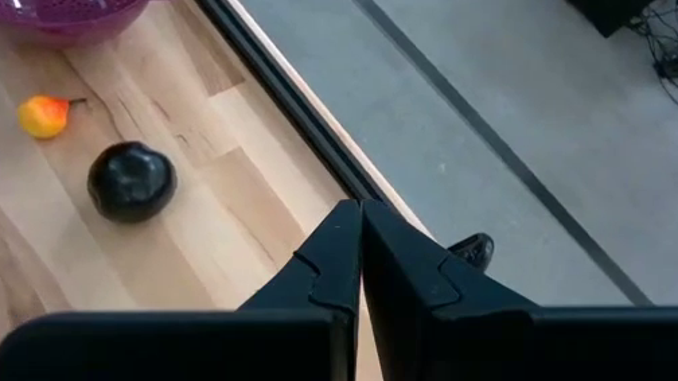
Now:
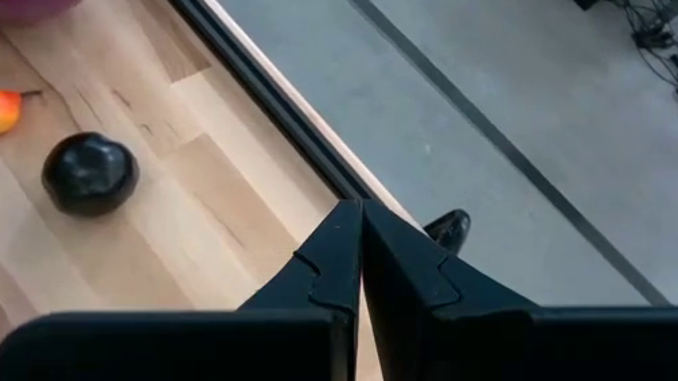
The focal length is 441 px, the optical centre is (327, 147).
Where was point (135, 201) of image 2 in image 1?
[171, 209]
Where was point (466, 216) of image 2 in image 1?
[489, 240]
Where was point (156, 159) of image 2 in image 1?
[191, 168]
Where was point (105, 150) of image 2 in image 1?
[147, 159]
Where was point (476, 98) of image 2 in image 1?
[494, 121]
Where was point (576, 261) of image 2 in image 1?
[590, 291]
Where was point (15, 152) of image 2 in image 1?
[62, 157]
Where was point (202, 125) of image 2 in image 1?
[236, 139]
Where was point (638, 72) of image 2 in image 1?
[659, 101]
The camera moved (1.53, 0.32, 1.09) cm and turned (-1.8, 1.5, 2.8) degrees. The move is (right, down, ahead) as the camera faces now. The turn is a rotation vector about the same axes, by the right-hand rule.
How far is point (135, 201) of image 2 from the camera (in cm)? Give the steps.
Match in image 1: (171, 209)
Lens distortion: small
With the camera's turn undone = (171, 209) rotated by (1.8, -1.5, -2.8) degrees = (161, 203)
Parallax in x = 161 - 135 = 26 px
Pixels from centre = 161 - 327 = -166 px
Depth = (focal length * move right - pixels from centre * move ahead) / parallax = (441 * 1.53 - (-166) * 1.09) / 26 = (674.73 - (-180.94)) / 26 = 855.67 / 26 = 32.9 cm
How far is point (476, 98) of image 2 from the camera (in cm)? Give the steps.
Match in image 1: (494, 121)
Lens distortion: small
With the camera's turn undone = (494, 121) rotated by (1.8, -1.5, -2.8) degrees = (480, 100)
Parallax in x = 480 - 476 = 4 px, too small to triangulate
Depth by eye ~ 175.1 cm
